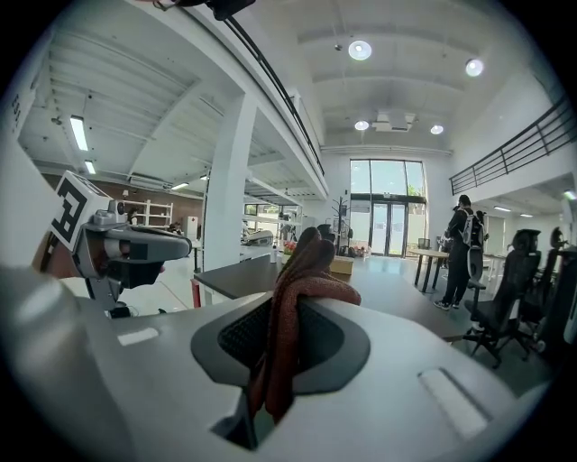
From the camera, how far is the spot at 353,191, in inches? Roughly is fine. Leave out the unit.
219

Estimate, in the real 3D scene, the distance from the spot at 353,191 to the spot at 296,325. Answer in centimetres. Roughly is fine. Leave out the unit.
637

